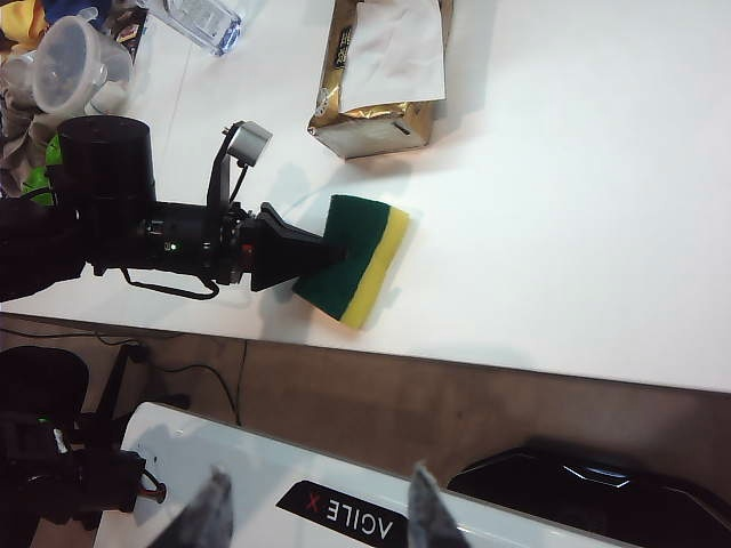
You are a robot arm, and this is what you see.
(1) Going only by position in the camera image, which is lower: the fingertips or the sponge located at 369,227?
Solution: the fingertips
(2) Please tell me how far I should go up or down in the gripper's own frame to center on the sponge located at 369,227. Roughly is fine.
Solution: down: 11 cm
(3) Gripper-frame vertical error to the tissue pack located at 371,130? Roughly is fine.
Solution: down: 4 cm
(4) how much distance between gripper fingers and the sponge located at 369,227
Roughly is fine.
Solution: 33 cm
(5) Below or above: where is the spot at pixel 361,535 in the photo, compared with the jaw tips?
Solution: below
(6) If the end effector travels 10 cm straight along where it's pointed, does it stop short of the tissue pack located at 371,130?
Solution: yes
